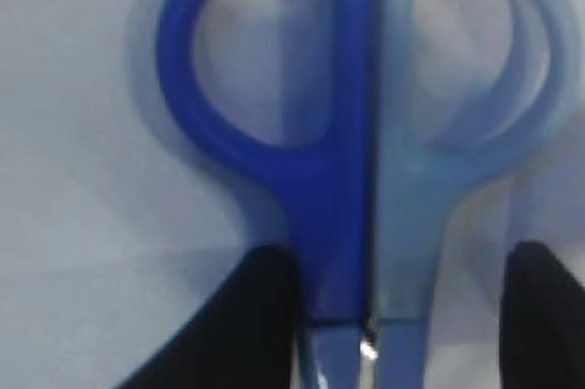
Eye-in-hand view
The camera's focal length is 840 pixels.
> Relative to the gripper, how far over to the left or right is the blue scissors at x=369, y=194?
0.4 cm to the left
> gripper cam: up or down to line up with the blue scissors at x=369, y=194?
up
